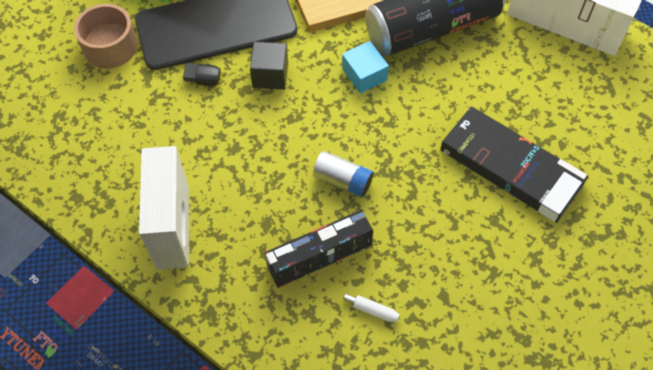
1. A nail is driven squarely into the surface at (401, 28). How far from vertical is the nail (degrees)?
47
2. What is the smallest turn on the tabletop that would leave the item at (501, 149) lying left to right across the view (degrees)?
38
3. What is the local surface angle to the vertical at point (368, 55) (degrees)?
90
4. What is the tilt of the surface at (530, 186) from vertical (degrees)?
90
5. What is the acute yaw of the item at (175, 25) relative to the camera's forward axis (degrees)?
74
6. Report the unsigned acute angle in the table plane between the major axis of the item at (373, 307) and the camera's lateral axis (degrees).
23
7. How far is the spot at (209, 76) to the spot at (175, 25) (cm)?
8
